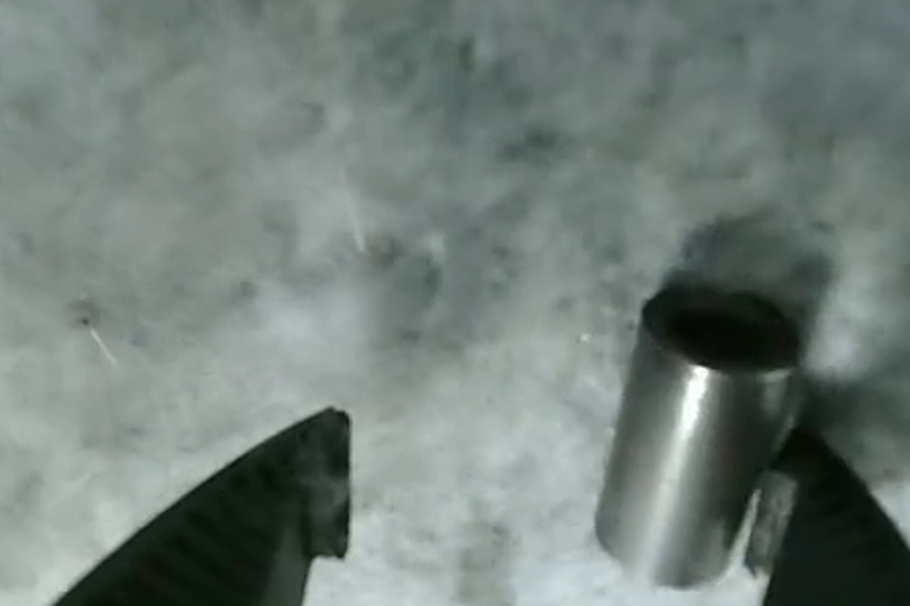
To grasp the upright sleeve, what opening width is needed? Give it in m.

0.018 metres

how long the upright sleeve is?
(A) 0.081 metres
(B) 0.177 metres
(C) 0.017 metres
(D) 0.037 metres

(D)

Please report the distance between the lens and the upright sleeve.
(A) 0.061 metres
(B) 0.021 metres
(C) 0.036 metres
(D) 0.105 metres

(D)

